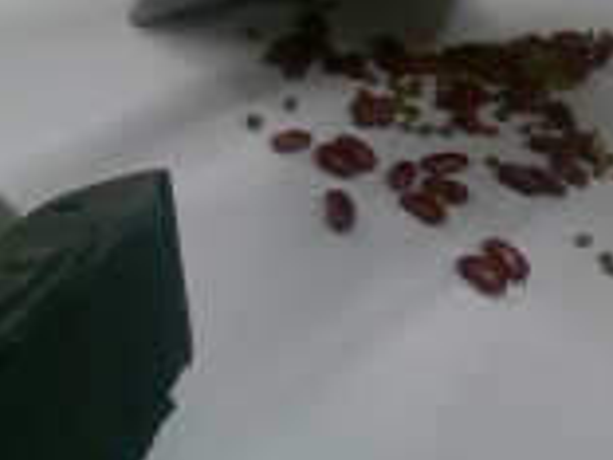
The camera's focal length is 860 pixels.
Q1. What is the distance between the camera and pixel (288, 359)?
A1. 22.6 cm

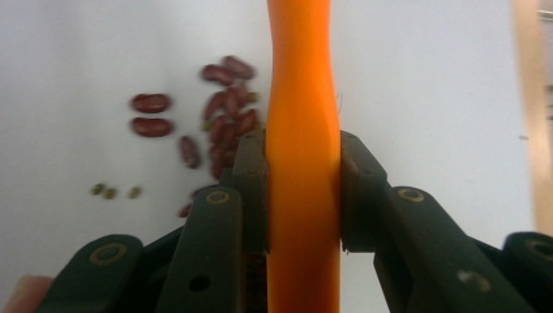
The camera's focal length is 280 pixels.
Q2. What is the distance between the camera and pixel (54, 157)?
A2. 11.7 cm

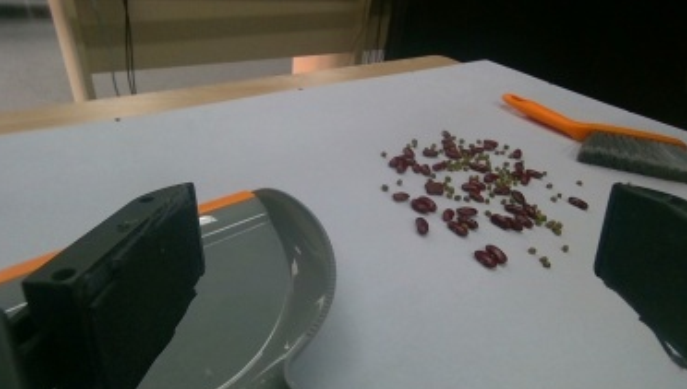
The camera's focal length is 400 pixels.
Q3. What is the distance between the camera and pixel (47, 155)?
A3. 30.6 cm

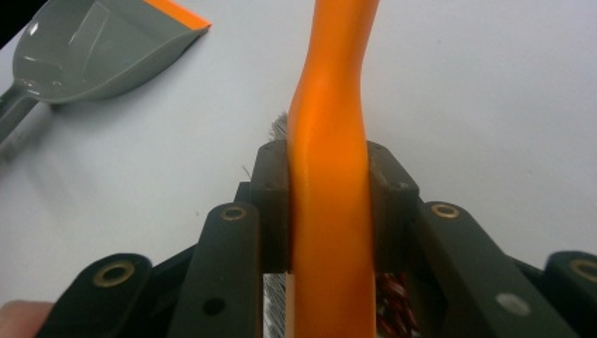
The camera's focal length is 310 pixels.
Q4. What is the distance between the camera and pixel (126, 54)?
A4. 29.3 cm

